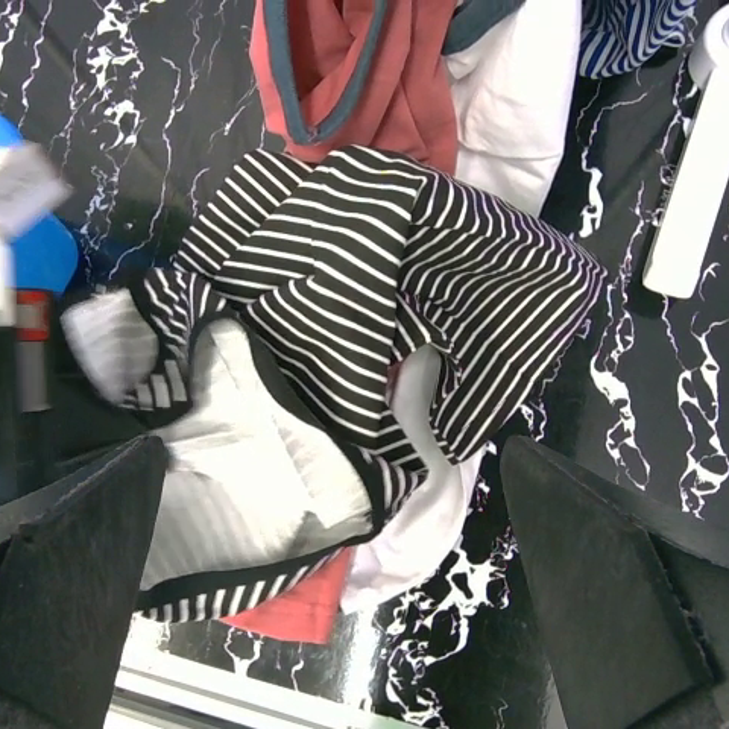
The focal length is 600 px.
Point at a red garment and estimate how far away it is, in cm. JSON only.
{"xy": [404, 110], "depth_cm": 31.5}
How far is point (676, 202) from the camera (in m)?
0.383
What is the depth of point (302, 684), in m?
0.377
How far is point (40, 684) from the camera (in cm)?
8.8
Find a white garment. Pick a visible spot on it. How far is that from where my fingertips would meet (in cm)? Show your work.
Where the fingertips would meet: pixel (331, 448), depth ≈ 14.9 cm
White garment: pixel (512, 79), depth ≈ 28.7 cm
Ahead = object depth − fingertip depth = 28.7 − 14.9 = 13.8 cm
Right of the fingertips ≈ 8.6 cm
Down from the fingertips ≈ -16.1 cm
Distance = √(ahead² + right² + down²) = √(13.8² + 8.6² + (-16.1)²) = 22.9 cm
